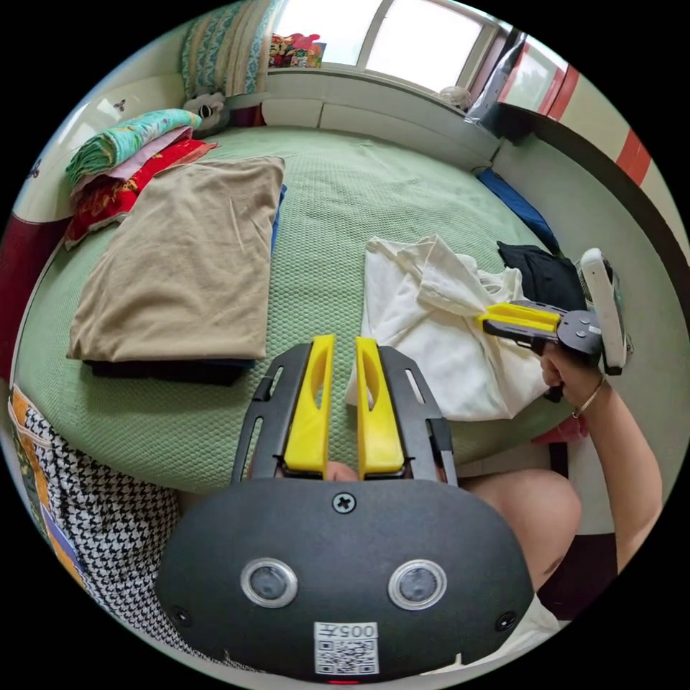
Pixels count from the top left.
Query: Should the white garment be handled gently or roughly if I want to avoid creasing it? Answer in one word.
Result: Gently
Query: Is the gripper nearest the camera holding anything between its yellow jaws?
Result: No, its yellow jaws are open with nothing gripped between them.
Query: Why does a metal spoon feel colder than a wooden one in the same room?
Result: Metal conducts heat away from your hand faster than wood does.
Query: Is the spot at column 483, row 223 less than 50in out from the lens? Write 1 for yes and 0 for no.
Result: 1
Query: Range to the spot at column 187, row 354, in inches? Digits only.
Result: 6.6
Query: Compared with the folded tan garment @ column 180, row 266, is the green bed @ column 345, row 187 farther from the camera? Write 1 for yes and 0 for no.
Result: 1
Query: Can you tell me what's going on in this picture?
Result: A person with hand-held, yellow-jawed grippers is working with clothes on a bed with a green cover, near a window.
